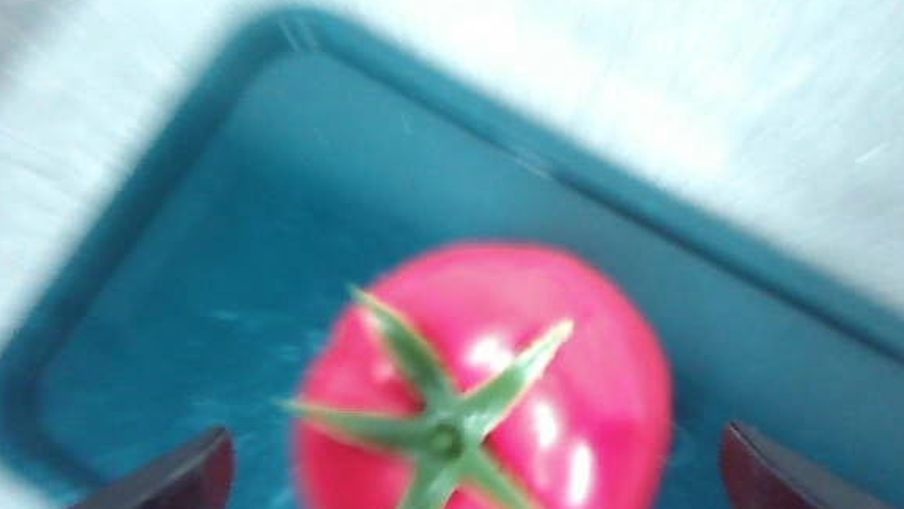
forward distance from the gripper tips along the gripper's axis to the tray seen at (x=199, y=263): 3.3 inches.
side offset from the gripper to the tray seen at (x=199, y=263): 3.1 inches to the left.
TCP delta to the tomato seen at (x=481, y=435): 0.0 inches to the left, then 0.1 inches up, then 0.0 inches back.
